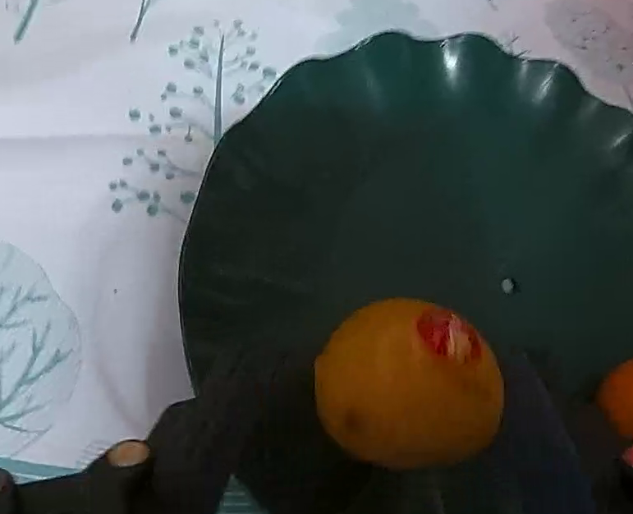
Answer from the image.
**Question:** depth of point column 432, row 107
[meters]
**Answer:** 0.213 m

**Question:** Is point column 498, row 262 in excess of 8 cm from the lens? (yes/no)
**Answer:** yes

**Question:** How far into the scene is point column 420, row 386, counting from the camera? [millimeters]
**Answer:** 117 mm

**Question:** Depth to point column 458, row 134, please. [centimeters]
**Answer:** 21.5 cm

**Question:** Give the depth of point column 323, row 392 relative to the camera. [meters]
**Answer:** 0.129 m

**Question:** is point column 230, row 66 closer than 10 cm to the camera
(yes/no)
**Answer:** no

